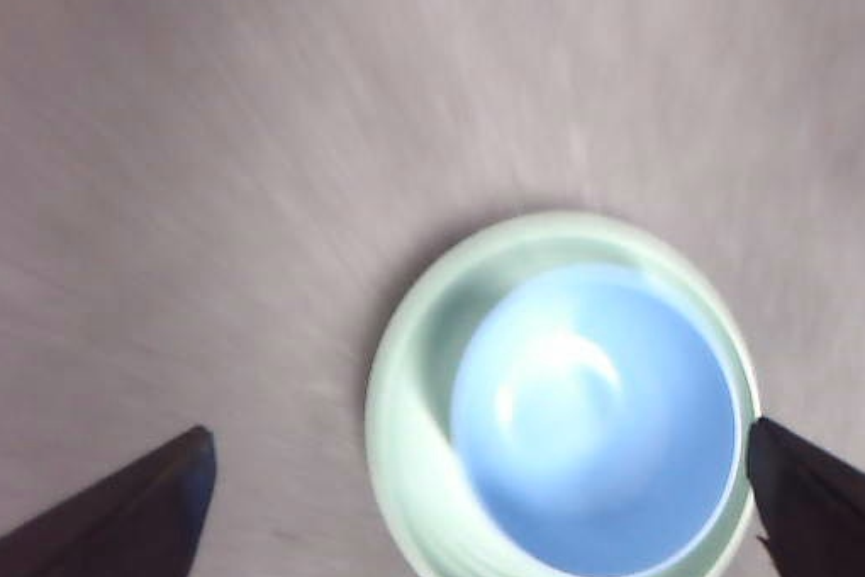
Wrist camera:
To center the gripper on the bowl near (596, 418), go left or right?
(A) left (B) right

(B) right

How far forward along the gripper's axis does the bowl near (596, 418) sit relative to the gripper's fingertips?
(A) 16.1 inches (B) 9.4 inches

(B) 9.4 inches

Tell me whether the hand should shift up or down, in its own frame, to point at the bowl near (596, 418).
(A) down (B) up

(A) down

